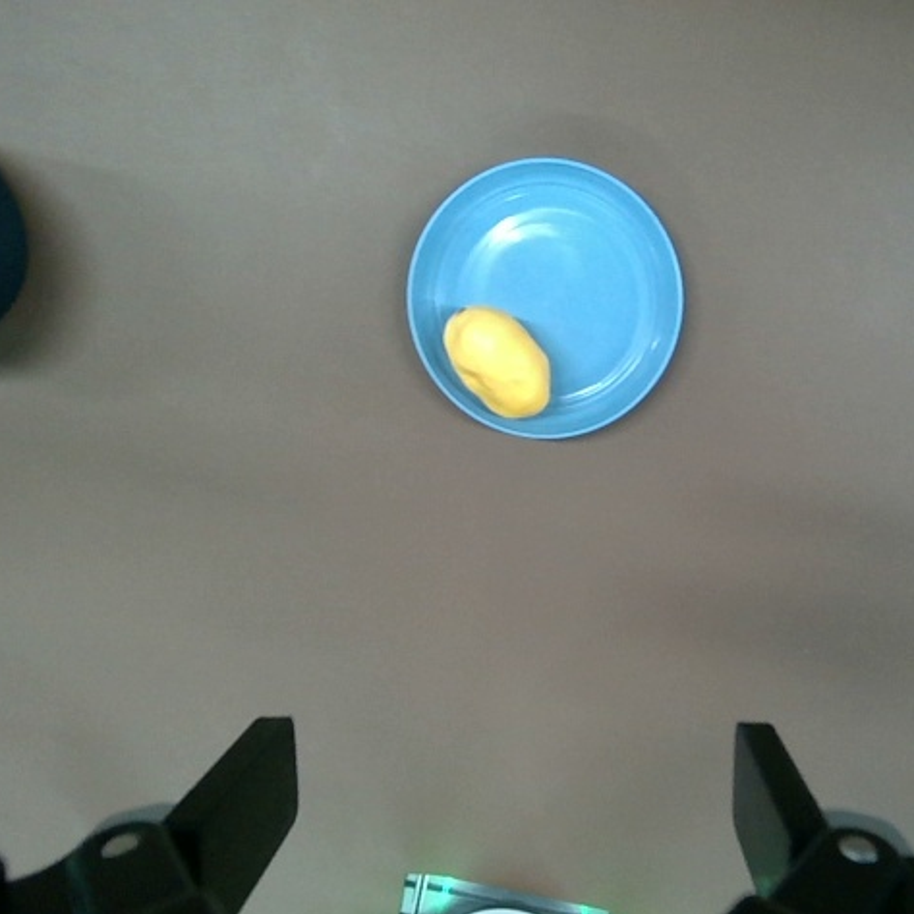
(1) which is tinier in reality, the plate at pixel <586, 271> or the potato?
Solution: the potato
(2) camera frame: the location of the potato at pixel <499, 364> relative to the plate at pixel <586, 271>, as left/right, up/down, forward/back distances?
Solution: 2.4 inches left, then 2.9 inches down, then 1.5 inches back
